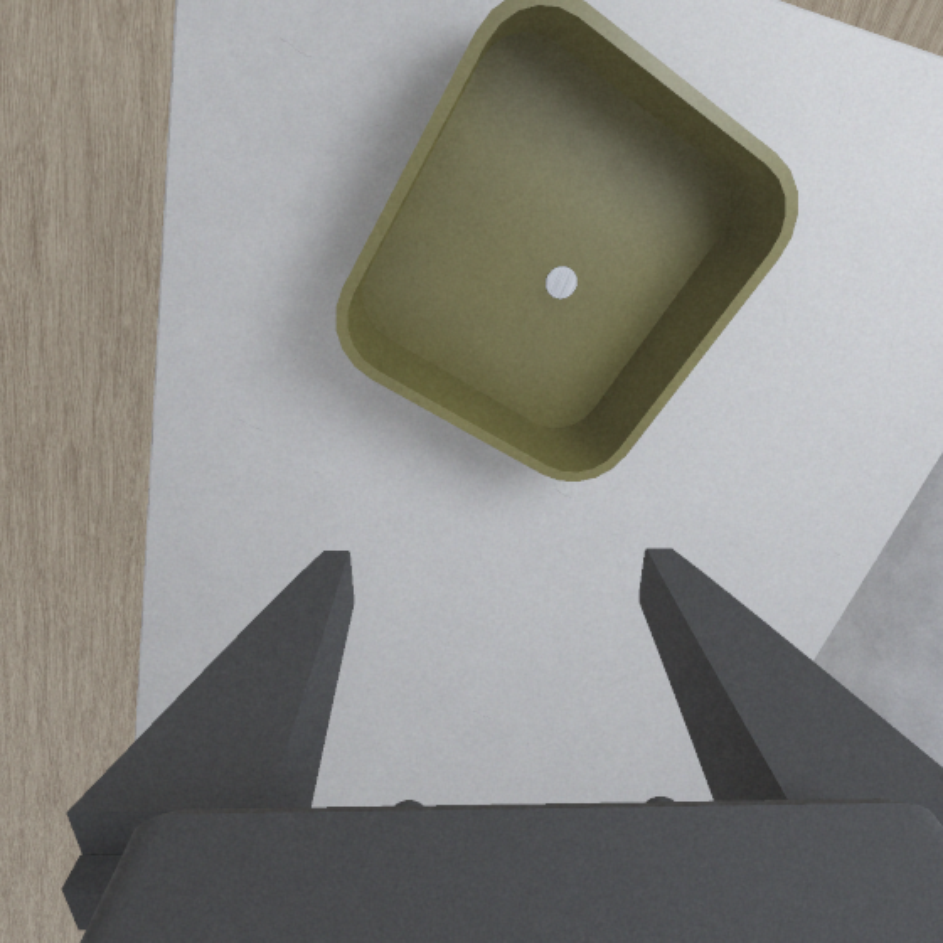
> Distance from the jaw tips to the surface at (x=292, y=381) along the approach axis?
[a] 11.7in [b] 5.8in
[a]
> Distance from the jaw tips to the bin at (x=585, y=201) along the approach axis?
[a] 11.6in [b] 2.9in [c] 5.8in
[a]
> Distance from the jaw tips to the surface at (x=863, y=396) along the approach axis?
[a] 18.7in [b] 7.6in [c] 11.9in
[c]
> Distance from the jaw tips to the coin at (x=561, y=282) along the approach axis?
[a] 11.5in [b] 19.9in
[a]
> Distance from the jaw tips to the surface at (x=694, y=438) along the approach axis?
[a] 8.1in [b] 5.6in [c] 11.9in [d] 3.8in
[c]
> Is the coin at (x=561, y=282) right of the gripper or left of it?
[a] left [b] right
[b]
